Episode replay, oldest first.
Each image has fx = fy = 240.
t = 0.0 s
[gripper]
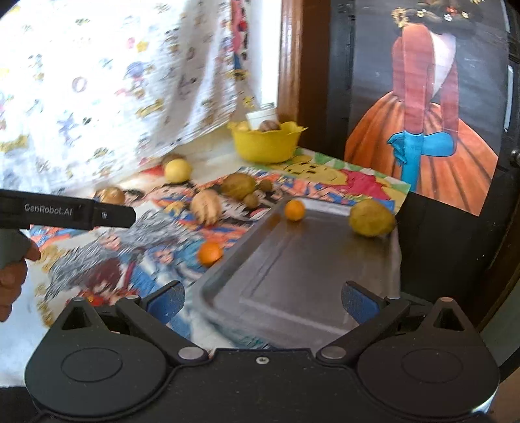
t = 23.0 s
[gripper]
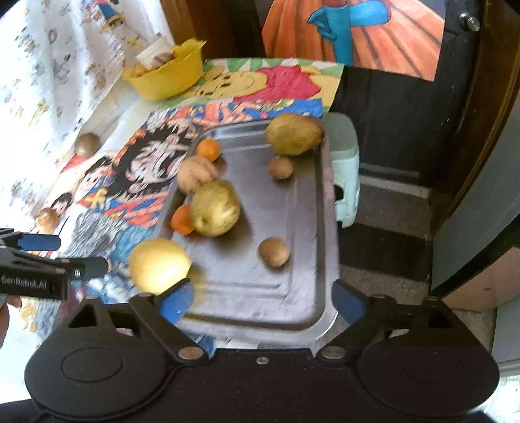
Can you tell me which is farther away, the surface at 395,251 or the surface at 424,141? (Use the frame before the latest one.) the surface at 424,141
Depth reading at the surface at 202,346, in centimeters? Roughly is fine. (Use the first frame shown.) 19 centimetres
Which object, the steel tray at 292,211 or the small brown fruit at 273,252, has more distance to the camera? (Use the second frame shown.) the steel tray
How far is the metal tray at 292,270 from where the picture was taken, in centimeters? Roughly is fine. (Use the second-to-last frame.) 28 centimetres
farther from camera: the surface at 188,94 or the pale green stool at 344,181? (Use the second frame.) the pale green stool at 344,181
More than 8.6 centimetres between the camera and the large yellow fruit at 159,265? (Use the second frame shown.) yes
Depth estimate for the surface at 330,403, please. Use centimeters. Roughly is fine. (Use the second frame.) 4 centimetres
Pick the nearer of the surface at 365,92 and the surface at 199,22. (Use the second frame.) the surface at 199,22
